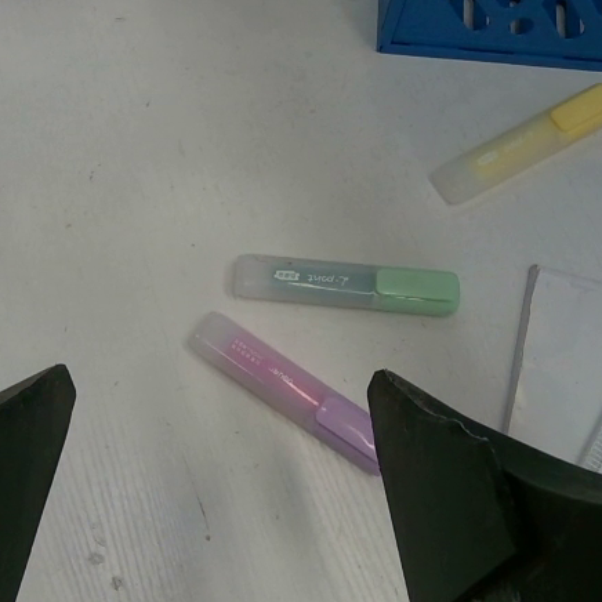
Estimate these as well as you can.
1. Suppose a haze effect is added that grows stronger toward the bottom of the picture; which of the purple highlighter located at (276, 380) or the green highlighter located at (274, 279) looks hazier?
The purple highlighter.
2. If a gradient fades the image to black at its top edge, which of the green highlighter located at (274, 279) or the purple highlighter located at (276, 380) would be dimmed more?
The green highlighter.
